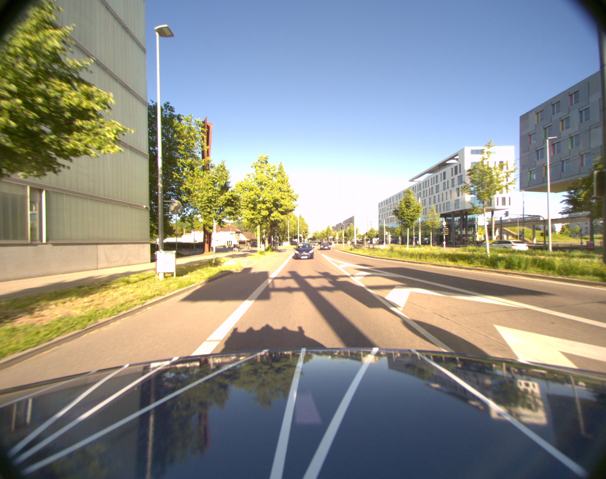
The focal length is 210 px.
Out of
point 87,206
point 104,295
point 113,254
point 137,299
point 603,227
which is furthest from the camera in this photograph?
point 113,254

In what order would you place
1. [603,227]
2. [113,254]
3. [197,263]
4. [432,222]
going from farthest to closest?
[432,222], [197,263], [113,254], [603,227]

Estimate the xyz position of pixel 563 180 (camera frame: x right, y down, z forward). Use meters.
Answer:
(46.78, -11.08, 38.35)

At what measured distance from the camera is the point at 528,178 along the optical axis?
4456 cm

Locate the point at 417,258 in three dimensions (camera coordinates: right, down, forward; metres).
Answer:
(7.46, 1.09, 14.01)

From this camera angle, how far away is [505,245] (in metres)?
24.4

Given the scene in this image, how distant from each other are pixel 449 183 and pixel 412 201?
61.1 meters

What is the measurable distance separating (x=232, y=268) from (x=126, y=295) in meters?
6.78

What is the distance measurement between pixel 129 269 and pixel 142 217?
3906mm

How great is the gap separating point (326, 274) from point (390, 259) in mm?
7636

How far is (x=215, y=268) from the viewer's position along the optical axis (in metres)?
13.4

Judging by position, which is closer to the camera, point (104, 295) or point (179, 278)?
point (104, 295)

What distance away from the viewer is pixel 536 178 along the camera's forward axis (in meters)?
42.7

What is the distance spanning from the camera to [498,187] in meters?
12.0

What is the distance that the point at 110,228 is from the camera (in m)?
11.9

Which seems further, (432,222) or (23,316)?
(432,222)

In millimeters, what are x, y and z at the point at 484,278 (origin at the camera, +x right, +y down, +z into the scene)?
(6890, 1414, 8142)

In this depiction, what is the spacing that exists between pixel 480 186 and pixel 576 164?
44.2 meters

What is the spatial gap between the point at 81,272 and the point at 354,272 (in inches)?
523

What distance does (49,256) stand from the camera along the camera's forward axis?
898 cm

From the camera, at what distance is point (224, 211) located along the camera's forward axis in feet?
46.0

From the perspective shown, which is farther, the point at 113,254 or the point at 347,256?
the point at 347,256

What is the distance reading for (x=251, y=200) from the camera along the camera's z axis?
71.6 ft
